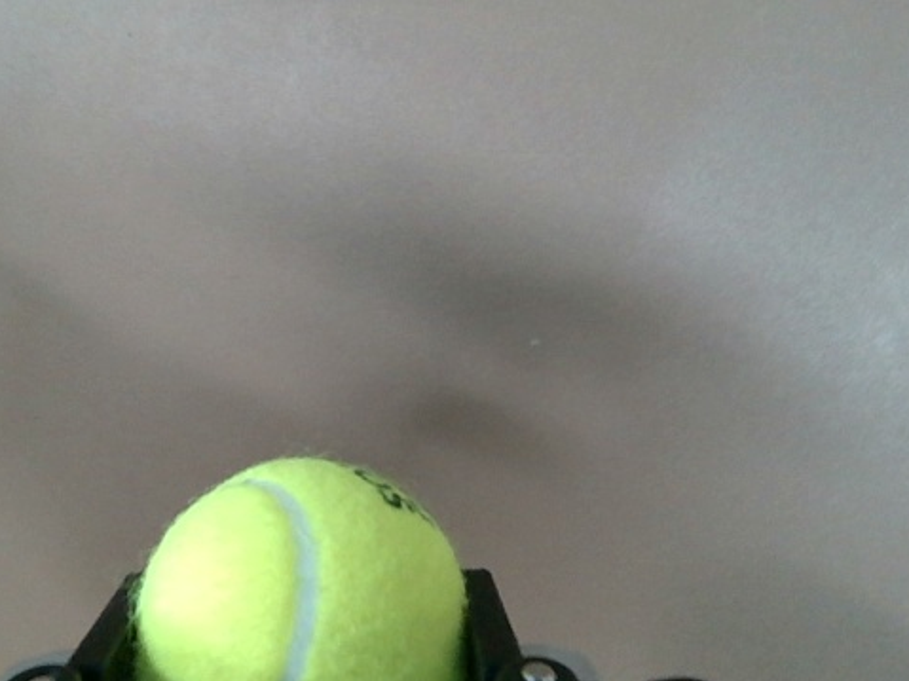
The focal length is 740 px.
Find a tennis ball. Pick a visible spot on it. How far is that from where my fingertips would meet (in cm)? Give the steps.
Where the fingertips would meet: at (309, 602), depth: about 16.4 cm
Tennis ball: at (300, 602), depth: about 11.2 cm
Forward = object depth - fingertip depth = 11.2 - 16.4 = -5.2 cm
Right of the fingertips: about 0.2 cm
Down from the fingertips: about -1.9 cm
Straight-line distance = sqrt(forward^2 + right^2 + down^2) = sqrt((-5.2)^2 + 0.2^2 + (-1.9)^2) = 5.5 cm
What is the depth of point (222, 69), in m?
0.333
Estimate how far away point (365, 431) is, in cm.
31.3
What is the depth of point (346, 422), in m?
0.316
